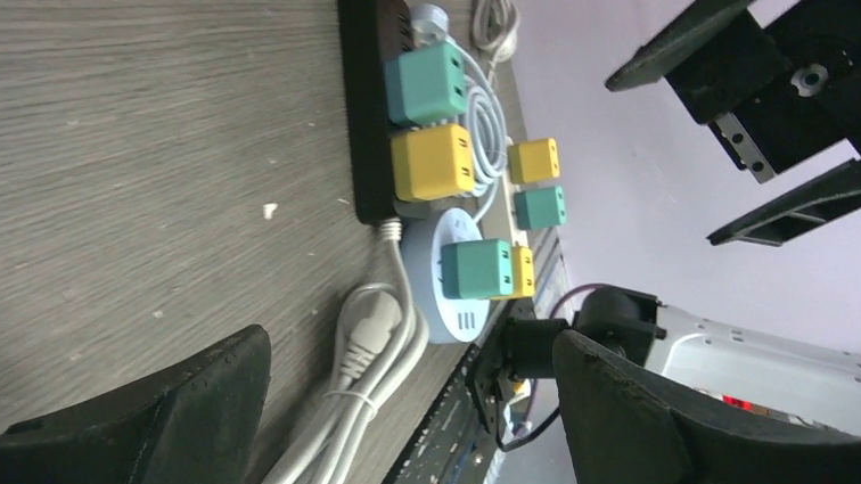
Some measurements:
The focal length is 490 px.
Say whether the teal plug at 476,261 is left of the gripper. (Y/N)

N

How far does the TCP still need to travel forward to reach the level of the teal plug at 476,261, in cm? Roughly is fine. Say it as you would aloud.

fifteen centimetres

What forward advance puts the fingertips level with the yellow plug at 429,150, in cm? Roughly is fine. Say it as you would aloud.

seventeen centimetres

